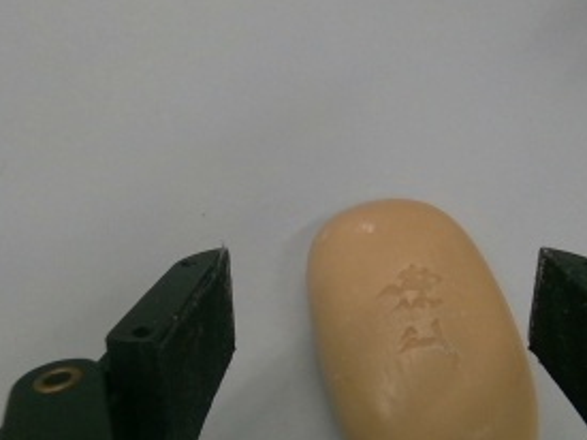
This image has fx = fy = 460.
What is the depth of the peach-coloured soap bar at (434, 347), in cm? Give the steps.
True size ≈ 5.5 cm
Edge pixels: (327, 384), (514, 321)
Size in pixels = sqrt((514 - 327)^2 + (384 - 321)^2) = 197 px
Depth = focal length * true size / size in pixels = 460 * 5.5 / 197 = 12.8 cm
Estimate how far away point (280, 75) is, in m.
0.205
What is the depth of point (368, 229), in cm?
14.1
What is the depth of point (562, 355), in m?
0.088
